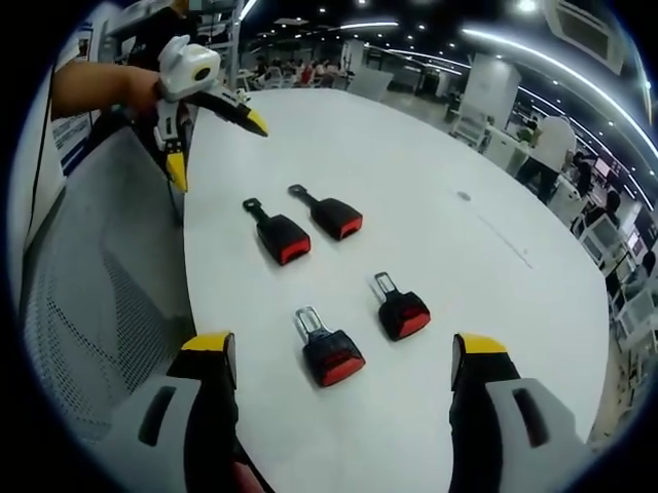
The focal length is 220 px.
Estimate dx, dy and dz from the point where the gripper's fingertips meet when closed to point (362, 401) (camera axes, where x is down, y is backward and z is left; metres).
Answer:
(0.094, -0.053, -0.023)

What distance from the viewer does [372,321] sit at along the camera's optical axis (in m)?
0.247

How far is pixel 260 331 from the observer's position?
0.714 ft

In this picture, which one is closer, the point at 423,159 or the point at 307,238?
the point at 307,238

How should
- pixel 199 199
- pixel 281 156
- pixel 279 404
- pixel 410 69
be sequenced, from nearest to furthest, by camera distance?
pixel 279 404, pixel 199 199, pixel 281 156, pixel 410 69

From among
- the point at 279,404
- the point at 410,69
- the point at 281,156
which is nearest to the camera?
the point at 279,404

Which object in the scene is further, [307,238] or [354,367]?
[307,238]

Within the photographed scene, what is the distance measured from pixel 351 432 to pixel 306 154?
569mm

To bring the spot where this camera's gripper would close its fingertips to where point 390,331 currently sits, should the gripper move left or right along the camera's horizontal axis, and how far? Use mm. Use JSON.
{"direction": "right", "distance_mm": 59}

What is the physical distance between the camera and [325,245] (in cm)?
32.2

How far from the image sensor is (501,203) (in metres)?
0.588

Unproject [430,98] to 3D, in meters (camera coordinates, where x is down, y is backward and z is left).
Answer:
(-3.322, -3.704, -2.120)

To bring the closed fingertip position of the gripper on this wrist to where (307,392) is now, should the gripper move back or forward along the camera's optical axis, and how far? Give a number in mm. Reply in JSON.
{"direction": "forward", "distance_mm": 53}

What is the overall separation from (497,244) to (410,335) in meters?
0.353

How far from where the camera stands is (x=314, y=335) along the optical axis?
0.705 ft

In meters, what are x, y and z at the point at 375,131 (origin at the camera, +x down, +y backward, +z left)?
(-0.436, -0.740, -0.154)

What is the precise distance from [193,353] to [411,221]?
40.3 cm

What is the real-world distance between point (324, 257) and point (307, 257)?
2.3 centimetres

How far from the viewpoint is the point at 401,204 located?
1.435 ft

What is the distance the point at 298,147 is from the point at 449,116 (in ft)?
14.339

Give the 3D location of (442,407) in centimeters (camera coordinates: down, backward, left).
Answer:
(18.2, -17.4, -12.1)

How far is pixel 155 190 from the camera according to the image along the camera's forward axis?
1.037 ft

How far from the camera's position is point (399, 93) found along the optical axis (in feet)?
13.293

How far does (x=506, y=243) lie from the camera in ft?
1.386

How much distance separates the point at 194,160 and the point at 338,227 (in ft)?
1.504

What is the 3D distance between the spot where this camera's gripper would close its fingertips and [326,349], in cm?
7.8

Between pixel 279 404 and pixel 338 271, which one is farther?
pixel 338 271
